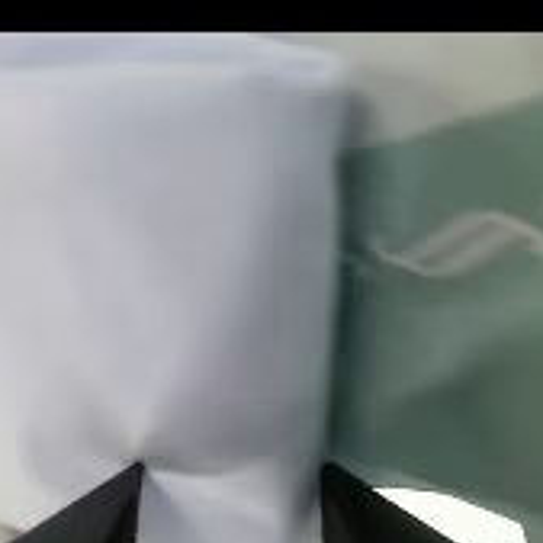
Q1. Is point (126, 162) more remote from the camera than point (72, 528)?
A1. Yep

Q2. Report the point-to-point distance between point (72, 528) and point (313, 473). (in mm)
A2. 71

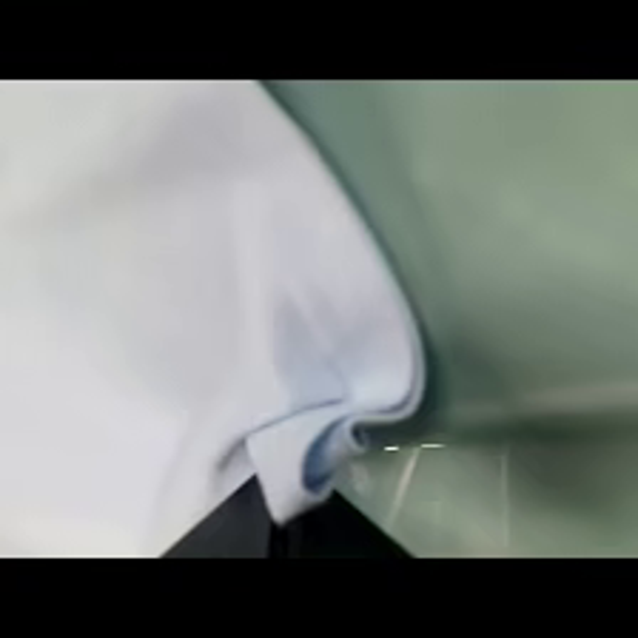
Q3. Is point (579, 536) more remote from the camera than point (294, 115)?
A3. Yep

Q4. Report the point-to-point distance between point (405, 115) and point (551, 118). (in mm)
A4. 24

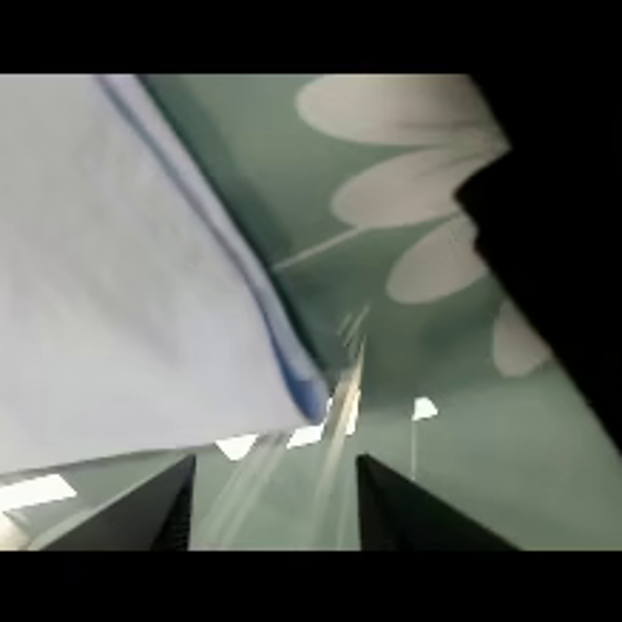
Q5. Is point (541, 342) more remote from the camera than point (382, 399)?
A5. Nope

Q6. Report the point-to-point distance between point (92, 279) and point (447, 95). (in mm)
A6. 125

